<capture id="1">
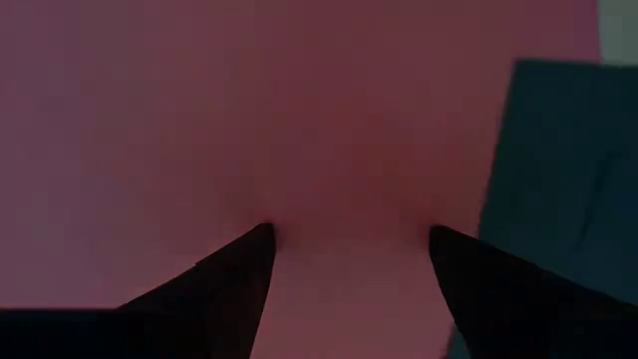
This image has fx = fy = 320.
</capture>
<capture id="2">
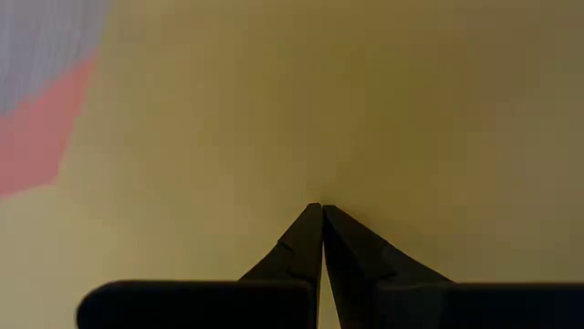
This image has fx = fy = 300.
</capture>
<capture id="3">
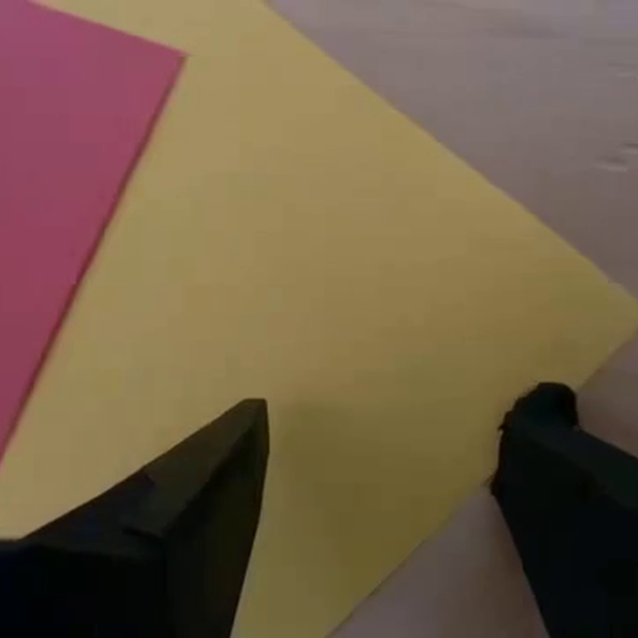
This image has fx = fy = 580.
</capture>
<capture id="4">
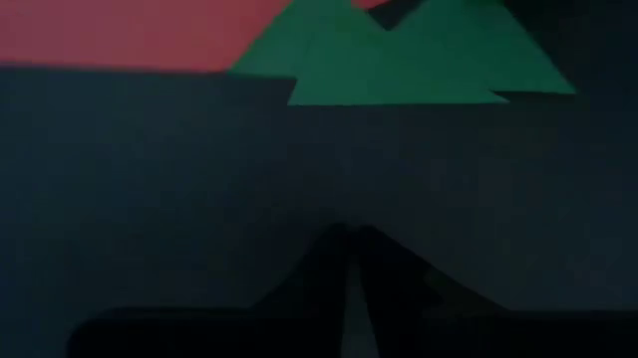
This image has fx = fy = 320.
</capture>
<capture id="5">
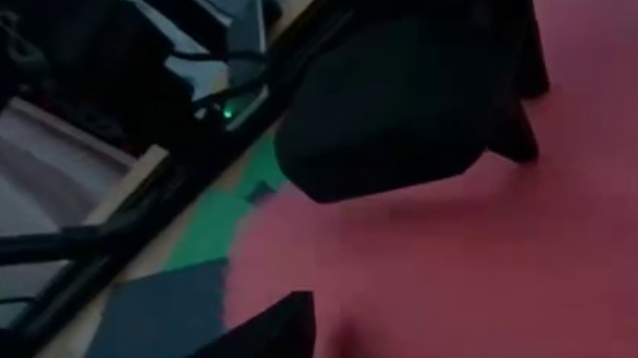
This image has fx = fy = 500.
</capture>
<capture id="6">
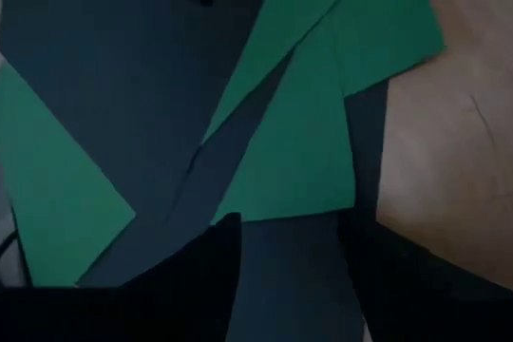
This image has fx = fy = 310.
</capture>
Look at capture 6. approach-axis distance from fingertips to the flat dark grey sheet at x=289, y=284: 0.2 inches
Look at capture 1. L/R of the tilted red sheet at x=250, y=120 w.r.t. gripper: Left
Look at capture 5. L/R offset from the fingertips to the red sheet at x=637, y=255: 2.9 inches right
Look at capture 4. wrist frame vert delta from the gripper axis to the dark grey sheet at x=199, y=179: 0.8 inches up
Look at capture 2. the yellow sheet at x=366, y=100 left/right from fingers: 0.5 inches right
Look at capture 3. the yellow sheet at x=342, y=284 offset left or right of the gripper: 0.3 inches left
